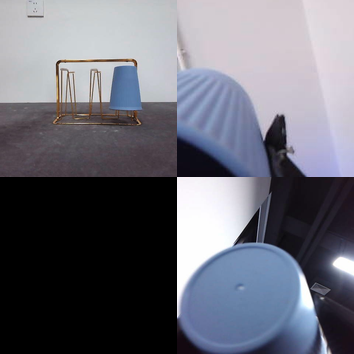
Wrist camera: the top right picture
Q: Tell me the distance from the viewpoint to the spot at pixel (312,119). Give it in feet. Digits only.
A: 4.8
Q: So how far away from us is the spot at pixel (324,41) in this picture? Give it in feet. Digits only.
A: 4.2
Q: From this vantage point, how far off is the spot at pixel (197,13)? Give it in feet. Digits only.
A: 4.3
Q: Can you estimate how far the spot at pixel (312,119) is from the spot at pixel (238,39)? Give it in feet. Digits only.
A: 1.5
